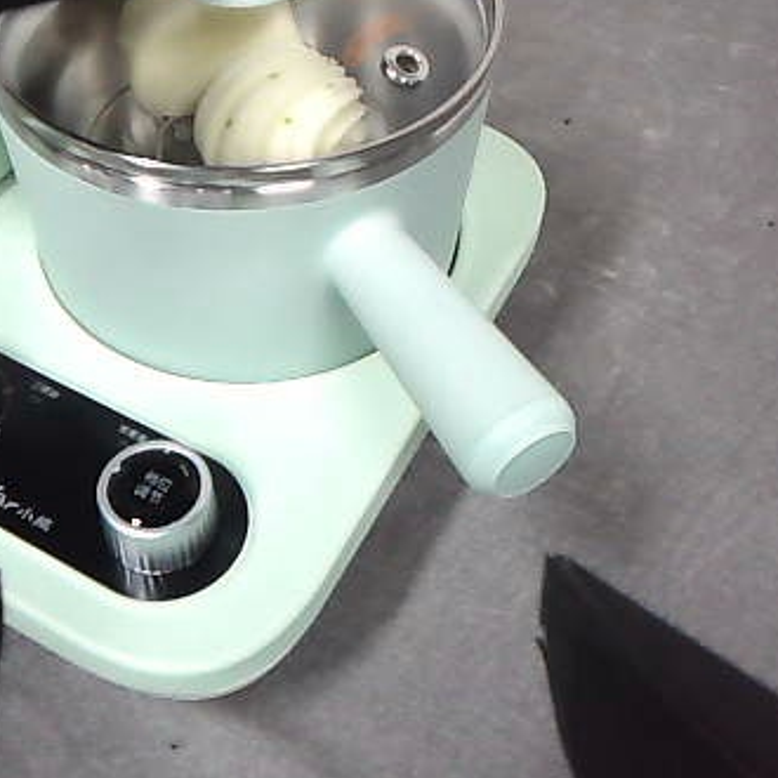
Where would you grab the steamer at (248, 251), its left or right side, to pull it out toward the nearest side edge of the image?
A: right
B: left
B
Pushing the smooth bun at (161, 38) rightward: does that bring it nearer the image centre?
A: no
B: yes
B
